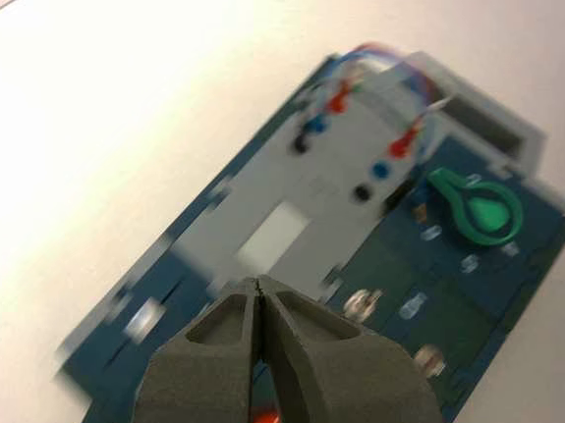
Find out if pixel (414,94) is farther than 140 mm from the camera Yep
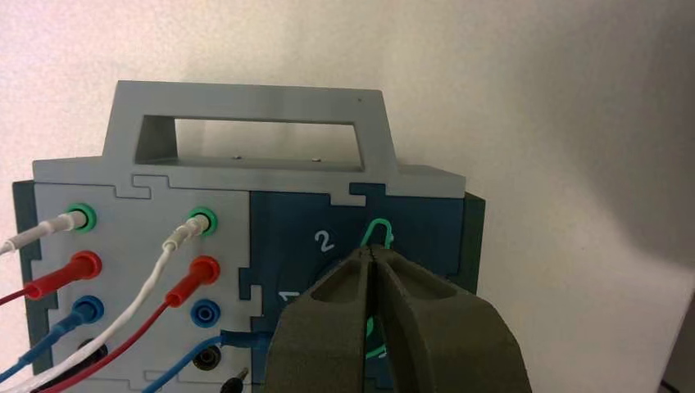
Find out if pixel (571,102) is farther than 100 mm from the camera Yep
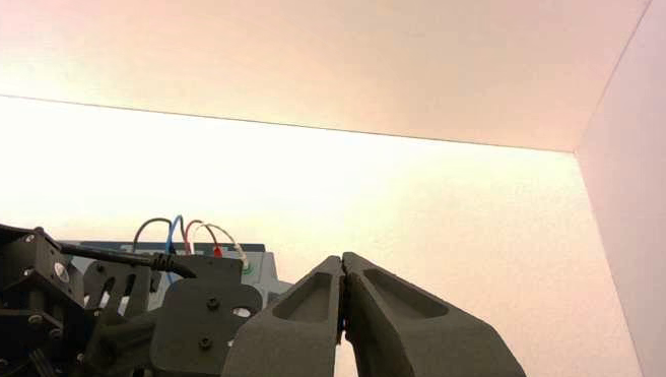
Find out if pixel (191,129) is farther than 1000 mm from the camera Nope
